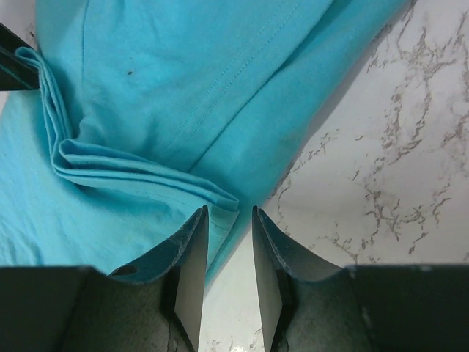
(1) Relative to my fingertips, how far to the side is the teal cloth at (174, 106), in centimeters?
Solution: From here, 3 centimeters to the left.
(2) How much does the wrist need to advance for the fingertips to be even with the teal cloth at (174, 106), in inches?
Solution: 2 inches.
